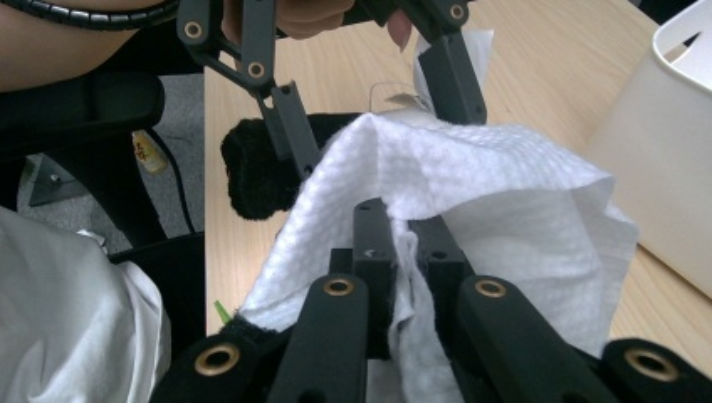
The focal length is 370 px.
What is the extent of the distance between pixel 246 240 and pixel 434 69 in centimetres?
25.3

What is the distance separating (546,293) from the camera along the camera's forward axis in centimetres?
10.8

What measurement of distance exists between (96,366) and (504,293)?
367mm

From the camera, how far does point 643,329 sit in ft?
0.906

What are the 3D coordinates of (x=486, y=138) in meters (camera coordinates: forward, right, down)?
(0.128, 0.046, -0.022)

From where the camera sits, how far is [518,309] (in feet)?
0.206

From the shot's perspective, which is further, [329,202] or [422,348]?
[329,202]

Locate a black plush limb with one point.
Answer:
[252, 177]

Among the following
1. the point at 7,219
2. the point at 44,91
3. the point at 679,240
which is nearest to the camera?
the point at 679,240

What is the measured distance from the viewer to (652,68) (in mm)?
231

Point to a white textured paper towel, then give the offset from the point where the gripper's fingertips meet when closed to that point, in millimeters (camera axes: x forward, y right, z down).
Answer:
(487, 193), offset (-18, 25, -9)

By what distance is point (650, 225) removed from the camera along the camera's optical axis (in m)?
0.288

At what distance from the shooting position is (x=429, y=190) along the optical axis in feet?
0.328

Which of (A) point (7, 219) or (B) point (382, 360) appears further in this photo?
(A) point (7, 219)

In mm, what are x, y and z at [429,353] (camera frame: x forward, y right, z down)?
(76, 15, 32)

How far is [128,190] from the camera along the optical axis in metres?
0.498

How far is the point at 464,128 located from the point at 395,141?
0.051 metres

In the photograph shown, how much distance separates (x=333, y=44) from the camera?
19.85 inches

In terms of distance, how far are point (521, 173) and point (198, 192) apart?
4.085 ft
